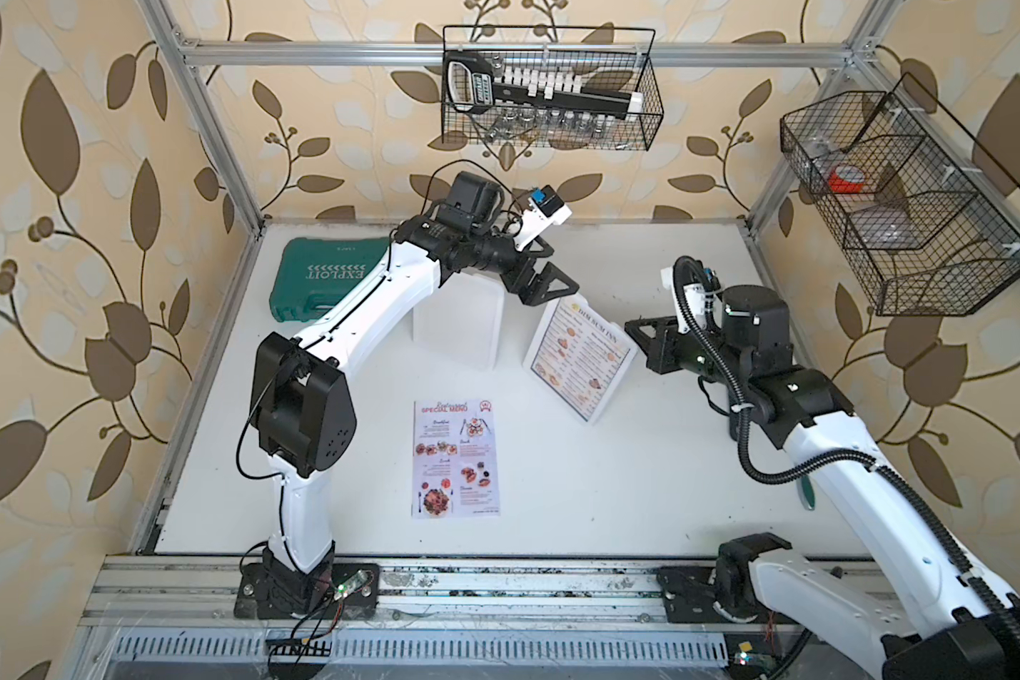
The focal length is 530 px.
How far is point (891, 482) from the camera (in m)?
0.463
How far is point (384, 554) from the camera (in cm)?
79.3
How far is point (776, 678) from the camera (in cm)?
68.9
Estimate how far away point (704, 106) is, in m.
1.022
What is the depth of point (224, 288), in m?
1.164
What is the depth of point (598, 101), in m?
0.827
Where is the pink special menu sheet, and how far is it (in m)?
(455, 460), 0.881 m
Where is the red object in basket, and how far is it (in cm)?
(844, 178), 81.9 cm
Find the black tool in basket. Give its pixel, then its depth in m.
(472, 80), 0.861 m
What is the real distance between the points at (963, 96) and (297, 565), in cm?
108.7
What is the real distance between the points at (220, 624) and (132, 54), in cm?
87.6
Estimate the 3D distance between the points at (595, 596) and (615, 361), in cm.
33.8
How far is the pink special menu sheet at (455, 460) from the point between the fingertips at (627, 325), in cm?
36.6
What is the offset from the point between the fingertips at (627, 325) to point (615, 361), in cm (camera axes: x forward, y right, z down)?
3.6, -0.8, 6.0
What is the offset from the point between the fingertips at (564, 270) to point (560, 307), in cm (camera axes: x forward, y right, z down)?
6.7, 0.5, 6.0
